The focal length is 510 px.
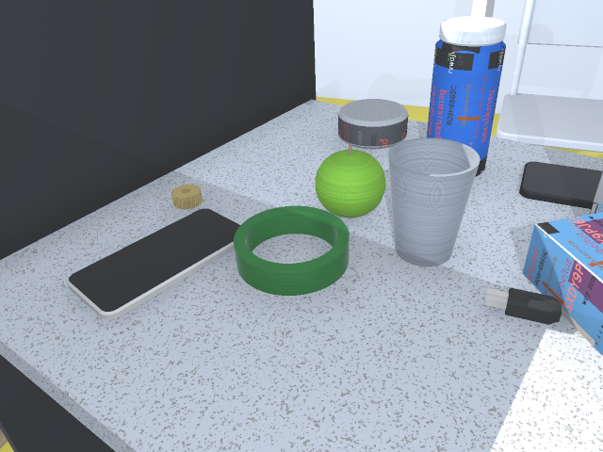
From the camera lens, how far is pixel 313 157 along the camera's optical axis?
59.6 centimetres

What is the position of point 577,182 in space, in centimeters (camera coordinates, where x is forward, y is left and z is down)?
(50.5, -27.3, -4.3)

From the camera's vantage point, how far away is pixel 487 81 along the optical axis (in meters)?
0.472

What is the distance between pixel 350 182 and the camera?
44.4 cm

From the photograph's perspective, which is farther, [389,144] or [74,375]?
[389,144]

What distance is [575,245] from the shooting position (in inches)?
13.84

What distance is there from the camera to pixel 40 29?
420 mm

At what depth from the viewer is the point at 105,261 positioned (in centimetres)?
42.7

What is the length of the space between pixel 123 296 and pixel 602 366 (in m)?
0.335

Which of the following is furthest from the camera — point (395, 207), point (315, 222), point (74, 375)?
point (315, 222)

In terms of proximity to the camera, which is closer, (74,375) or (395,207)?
(74,375)

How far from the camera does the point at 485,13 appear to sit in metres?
1.777

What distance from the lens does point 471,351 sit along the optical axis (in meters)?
0.338

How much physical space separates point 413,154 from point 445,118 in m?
0.106

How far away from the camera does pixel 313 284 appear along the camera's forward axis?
39.1 cm

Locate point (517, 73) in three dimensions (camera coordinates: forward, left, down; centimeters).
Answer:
(188.4, -80.1, -56.4)

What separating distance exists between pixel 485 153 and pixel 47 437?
0.555m

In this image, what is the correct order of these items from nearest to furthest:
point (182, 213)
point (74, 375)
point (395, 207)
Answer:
1. point (74, 375)
2. point (395, 207)
3. point (182, 213)

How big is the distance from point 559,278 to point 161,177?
410mm

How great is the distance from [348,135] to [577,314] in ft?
1.116

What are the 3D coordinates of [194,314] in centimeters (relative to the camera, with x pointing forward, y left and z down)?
(38.0, 8.0, 6.6)

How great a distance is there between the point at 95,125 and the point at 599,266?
0.438 meters

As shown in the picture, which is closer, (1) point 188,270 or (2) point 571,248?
(2) point 571,248
